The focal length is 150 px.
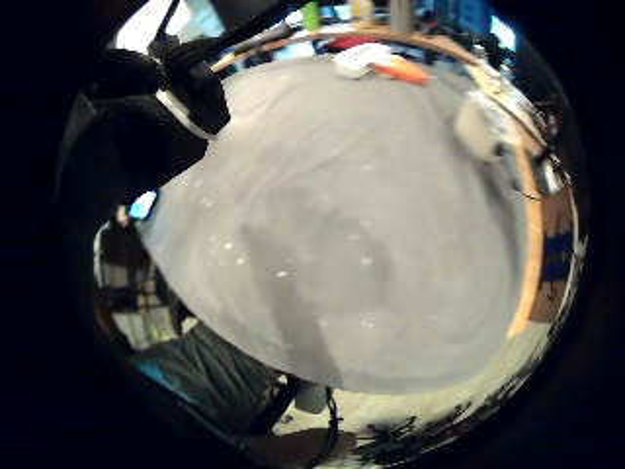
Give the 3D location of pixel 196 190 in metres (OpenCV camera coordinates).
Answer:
(-0.246, -0.048, 0.258)

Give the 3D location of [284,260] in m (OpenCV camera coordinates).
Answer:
(-0.044, 0.066, 0.204)

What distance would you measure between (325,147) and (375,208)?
0.12 meters

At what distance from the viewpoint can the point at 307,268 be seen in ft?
0.64

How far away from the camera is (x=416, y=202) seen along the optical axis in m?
0.19

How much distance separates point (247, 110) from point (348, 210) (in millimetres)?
314

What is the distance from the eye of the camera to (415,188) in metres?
0.19

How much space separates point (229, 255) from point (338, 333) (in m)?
0.20

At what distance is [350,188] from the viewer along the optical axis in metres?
0.21

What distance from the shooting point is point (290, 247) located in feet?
0.68

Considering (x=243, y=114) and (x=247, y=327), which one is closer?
(x=247, y=327)

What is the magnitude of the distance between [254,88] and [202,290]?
47.6 cm

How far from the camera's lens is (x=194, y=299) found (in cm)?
21.8

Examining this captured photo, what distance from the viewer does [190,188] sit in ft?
0.86

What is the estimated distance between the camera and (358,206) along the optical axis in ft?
0.66

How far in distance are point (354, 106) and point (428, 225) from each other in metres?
0.24

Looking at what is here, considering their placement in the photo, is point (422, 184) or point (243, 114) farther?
point (243, 114)

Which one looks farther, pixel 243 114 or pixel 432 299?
pixel 243 114

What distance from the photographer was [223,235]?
227 mm

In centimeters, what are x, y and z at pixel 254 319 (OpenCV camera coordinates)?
(-9.4, 16.4, 19.3)

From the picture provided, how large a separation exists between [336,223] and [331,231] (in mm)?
13
